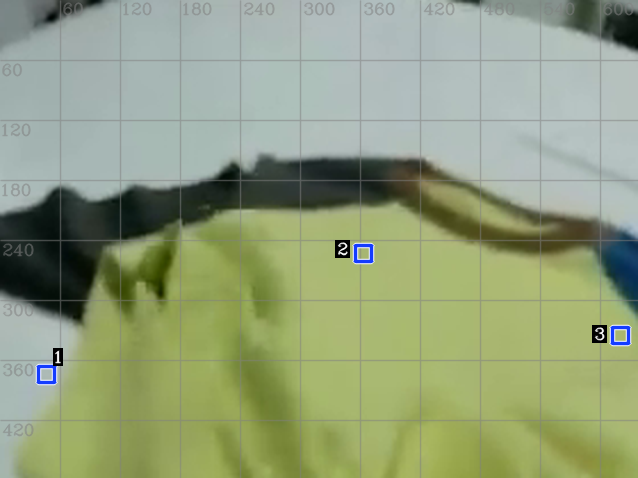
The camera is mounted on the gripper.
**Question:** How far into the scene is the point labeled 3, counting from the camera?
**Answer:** 18.9 cm

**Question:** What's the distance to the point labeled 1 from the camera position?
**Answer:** 20.5 cm

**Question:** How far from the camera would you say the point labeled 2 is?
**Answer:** 24.5 cm

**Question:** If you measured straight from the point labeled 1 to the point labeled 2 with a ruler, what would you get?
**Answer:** 17.4 cm

